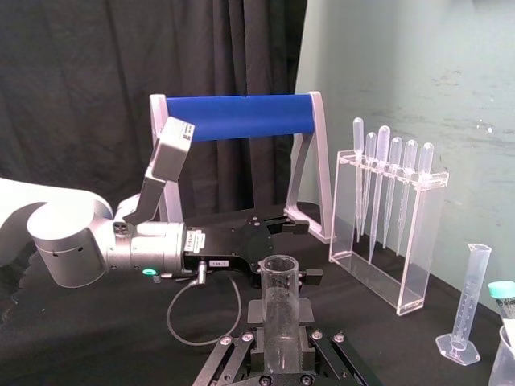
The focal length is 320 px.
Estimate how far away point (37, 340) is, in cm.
38.8
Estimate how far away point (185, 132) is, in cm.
26.2
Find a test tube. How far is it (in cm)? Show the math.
Position in the image: (274, 321)
Edge pixels: (263, 314), (298, 313)
Apparent size = sqrt((298 - 263)**2 + (314 - 313)**2) = 35 px
Physical size ~ 1.6 cm
Depth = focal length * physical size / apparent size = 320 * 1.6 / 35 = 14.6 cm
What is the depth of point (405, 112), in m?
0.86
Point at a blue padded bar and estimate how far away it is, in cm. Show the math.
Position in the image: (253, 116)
Edge pixels: (239, 96), (241, 138)
Apparent size = sqrt((241 - 239)**2 + (138 - 96)**2) = 42 px
Physical size ~ 6.9 cm
Depth = focal length * physical size / apparent size = 320 * 6.9 / 42 = 52.6 cm
